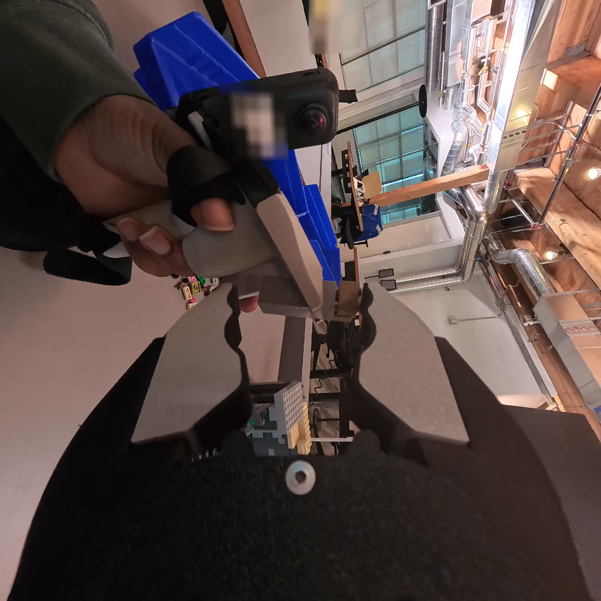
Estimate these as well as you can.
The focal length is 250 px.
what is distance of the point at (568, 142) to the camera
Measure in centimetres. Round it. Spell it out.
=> three hundred twenty-four centimetres
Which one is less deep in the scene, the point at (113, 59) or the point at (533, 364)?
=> the point at (113, 59)
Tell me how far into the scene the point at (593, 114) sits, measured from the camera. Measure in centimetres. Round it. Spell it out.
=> two hundred thirty-two centimetres
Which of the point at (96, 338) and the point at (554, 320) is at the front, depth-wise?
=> the point at (96, 338)
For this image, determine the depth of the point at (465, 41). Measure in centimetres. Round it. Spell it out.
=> four hundred fifteen centimetres
